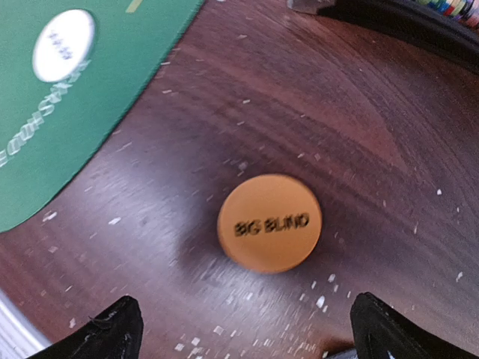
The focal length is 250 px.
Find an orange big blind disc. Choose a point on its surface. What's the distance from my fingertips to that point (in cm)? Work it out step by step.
Where the fingertips would meet: pixel (247, 314), depth ≈ 9.2 cm
Orange big blind disc: pixel (270, 220), depth ≈ 11.7 cm
Forward = object depth - fingertip depth = 11.7 - 9.2 = 2.5 cm
Right of the fingertips ≈ 1.1 cm
Down from the fingertips ≈ -3.5 cm
Distance = √(forward² + right² + down²) = √(2.5² + 1.1² + (-3.5)²) = 4.4 cm
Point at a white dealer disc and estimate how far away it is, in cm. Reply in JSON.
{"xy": [65, 40], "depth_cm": 11.3}
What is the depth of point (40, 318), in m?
0.139
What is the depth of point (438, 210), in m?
0.115
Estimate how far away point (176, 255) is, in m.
0.125
